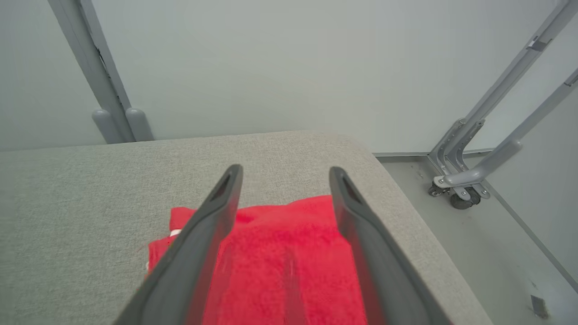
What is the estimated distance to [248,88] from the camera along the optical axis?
0.534 m

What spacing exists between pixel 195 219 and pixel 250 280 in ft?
0.376

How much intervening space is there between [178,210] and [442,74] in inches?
28.72

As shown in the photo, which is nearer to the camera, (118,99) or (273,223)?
(273,223)

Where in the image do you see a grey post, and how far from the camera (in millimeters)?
(118, 122), 524 millimeters

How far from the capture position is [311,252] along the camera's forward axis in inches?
7.21

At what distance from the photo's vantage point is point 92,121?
504mm

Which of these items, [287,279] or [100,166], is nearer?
[287,279]

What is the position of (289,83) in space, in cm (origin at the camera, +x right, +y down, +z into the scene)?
(0.2, -18.9, 54.7)

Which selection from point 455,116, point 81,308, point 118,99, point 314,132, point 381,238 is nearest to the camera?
point 381,238

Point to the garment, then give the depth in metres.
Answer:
(289, 253), 0.181 metres

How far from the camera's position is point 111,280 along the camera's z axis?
16.6cm

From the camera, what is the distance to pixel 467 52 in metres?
0.567

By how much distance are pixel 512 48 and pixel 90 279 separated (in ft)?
3.202

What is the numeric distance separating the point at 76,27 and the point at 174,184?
1.300 ft

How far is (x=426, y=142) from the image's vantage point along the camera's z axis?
32.65 inches

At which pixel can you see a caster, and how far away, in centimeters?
(458, 201), 69.4 centimeters

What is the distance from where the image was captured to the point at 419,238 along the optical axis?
0.242 meters

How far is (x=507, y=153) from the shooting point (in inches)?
25.18

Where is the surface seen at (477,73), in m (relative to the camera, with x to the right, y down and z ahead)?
(0.557, -0.252, 0.627)
